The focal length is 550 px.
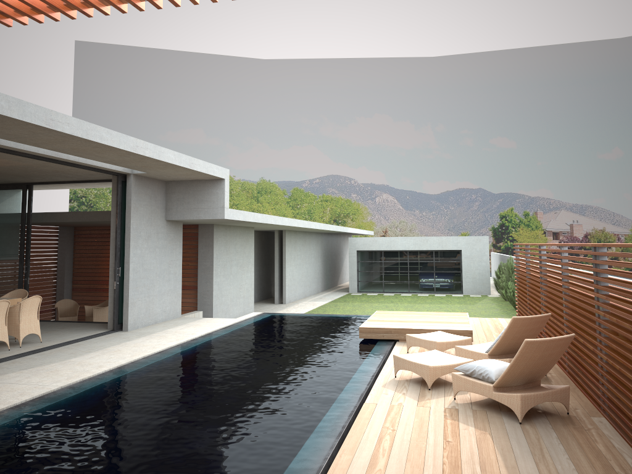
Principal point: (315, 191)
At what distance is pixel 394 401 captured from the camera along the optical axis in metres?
6.09

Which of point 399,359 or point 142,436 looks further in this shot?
point 399,359

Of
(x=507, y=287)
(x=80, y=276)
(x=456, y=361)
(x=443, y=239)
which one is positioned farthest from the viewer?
(x=443, y=239)

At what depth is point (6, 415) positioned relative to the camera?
5.73m

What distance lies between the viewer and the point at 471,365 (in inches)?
238

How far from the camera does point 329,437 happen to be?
500 centimetres

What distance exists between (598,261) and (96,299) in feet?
48.3

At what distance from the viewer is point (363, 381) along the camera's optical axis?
23.0 feet

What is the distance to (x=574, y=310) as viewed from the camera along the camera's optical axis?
6.99 m

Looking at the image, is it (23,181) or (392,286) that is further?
(392,286)

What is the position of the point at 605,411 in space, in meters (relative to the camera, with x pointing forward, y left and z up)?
(5.60, -2.97, -2.26)

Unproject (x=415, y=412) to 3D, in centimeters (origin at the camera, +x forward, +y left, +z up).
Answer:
(569, -103, -231)

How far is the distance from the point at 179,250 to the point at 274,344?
15.6 feet

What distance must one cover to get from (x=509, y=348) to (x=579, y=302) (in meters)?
1.29

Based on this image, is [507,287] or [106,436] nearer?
[106,436]

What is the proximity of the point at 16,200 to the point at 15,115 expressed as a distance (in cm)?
760

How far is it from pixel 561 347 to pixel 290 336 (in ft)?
19.5

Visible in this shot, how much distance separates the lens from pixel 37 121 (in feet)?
22.4

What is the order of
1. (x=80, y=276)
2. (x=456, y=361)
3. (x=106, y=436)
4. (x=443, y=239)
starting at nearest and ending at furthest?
(x=106, y=436) < (x=456, y=361) < (x=80, y=276) < (x=443, y=239)

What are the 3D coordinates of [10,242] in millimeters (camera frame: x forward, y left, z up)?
(13006, 7278, -1217)

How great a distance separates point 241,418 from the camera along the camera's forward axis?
18.2ft

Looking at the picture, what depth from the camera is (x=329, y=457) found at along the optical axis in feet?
14.8

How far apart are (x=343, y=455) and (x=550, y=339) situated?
2364mm
